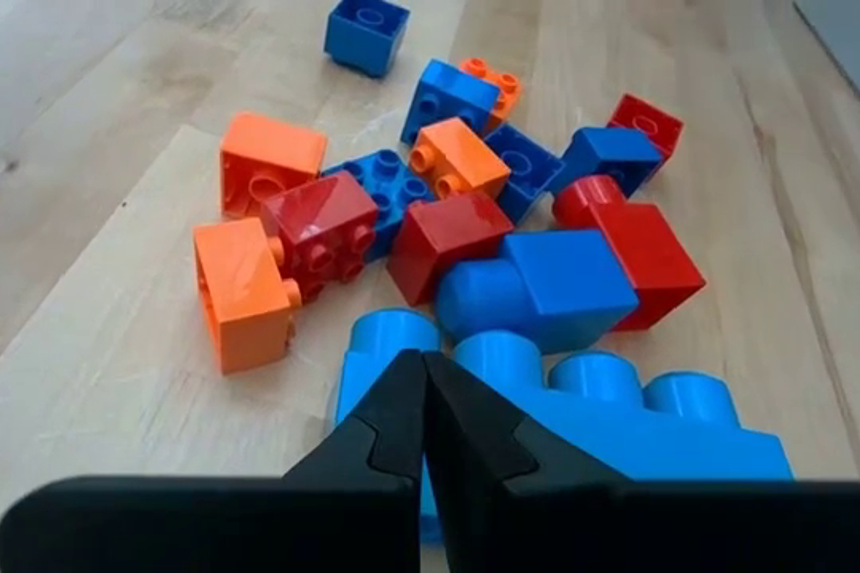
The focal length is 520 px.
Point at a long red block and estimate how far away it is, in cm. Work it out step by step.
Pixel: (590, 207)
Endpoints: (580, 180), (665, 313)
Size in pixels = sqrt((665 - 580)^2 + (313 - 180)^2) = 158 px
Physical size ≈ 5.7 cm
Distance = focal length * physical size / size in pixels = 520 * 5.7 / 158 = 18.8 cm
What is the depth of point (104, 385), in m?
0.142
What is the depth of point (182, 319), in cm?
15.9
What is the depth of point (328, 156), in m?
0.213
